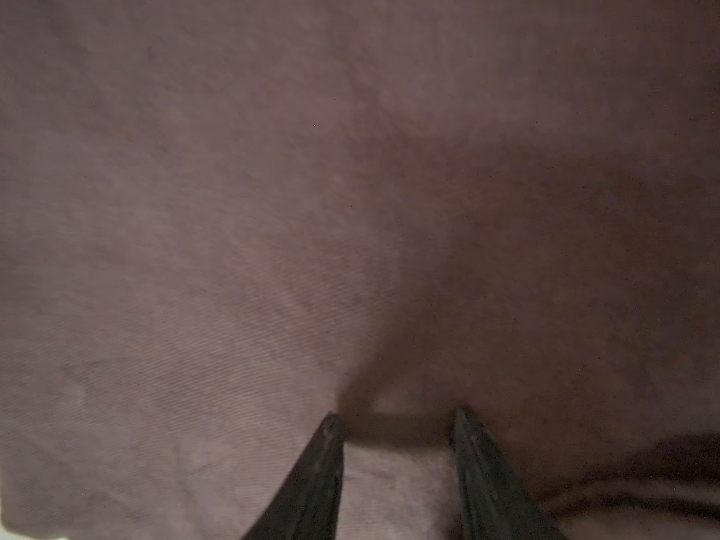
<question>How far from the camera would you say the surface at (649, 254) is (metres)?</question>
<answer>roughly 0.068 m</answer>
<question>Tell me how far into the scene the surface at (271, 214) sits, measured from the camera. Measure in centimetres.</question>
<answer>roughly 9.2 cm</answer>
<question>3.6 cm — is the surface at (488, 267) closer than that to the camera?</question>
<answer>no</answer>
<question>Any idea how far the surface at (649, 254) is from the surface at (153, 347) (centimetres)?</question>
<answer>roughly 14.9 cm</answer>
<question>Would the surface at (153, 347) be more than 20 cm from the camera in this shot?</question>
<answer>no</answer>
